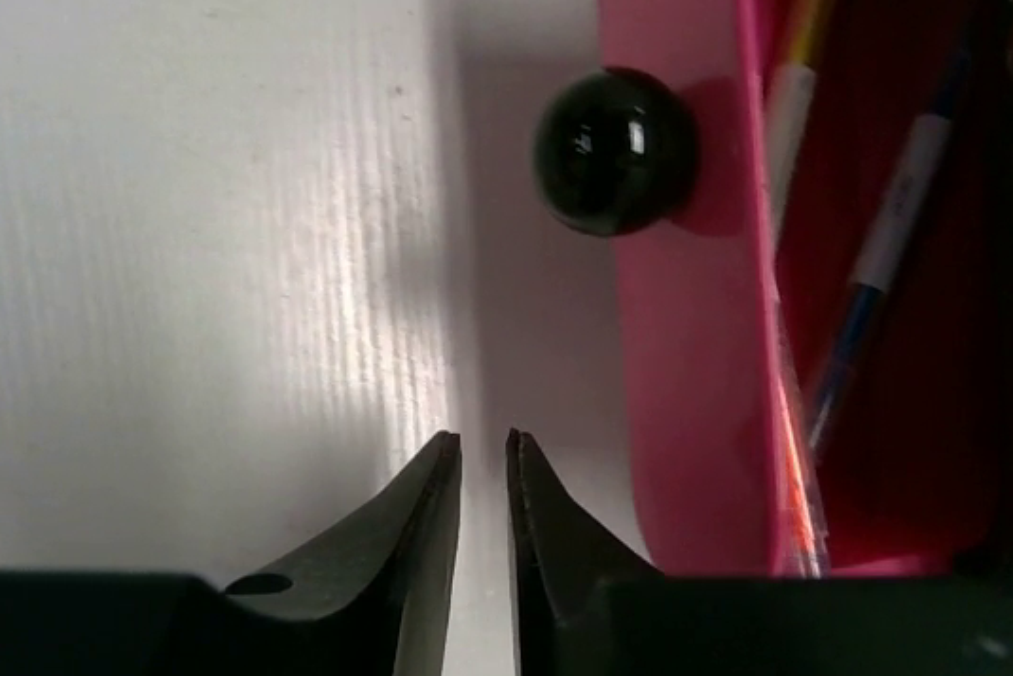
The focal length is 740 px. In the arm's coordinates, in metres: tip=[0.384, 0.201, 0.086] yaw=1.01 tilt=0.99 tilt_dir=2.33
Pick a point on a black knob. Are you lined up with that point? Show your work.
Black knob: at (616, 146)
Going straight down, the gripper lands at: (404, 435)
Offset right in the image ≈ 0.013 m
Offset up in the image ≈ 0.054 m
Image right, in the arm's axes = (cos(yaw), sin(yaw)) = (cos(1.01), sin(1.01)) = (0.532, 0.847)
Image up, in the arm's axes = (-sin(yaw), cos(yaw)) = (-0.847, 0.532)
Move = offset right × image right + offset up × image up = 0.013 × (0.532, 0.847) + 0.054 × (-0.847, 0.532) = (-0.039, 0.040) m
New position = tip + move = (0.384, 0.201) + (-0.039, 0.040) = (0.345, 0.241) m
Distance to move = √((-0.039)² + 0.040²) = 0.056 m
Lined up (within 0.02 m)? 0.056 ≥ 0.02, so no
